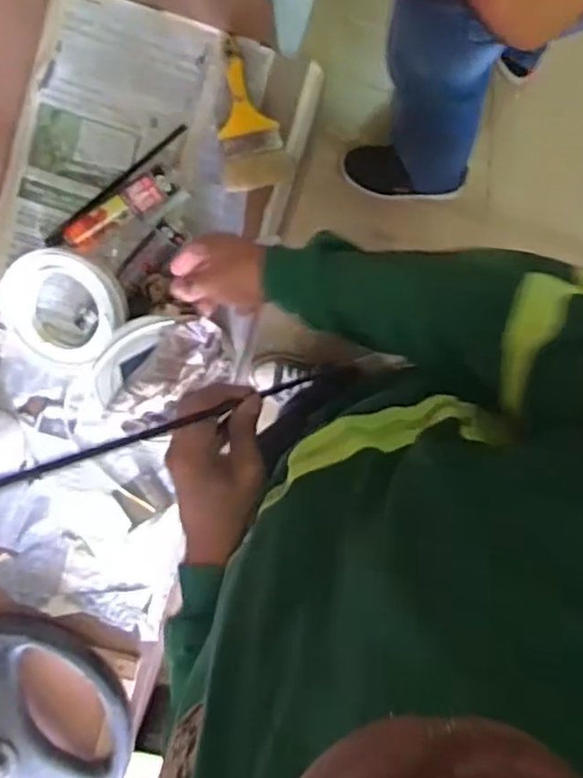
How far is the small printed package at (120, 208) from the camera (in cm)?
103.7
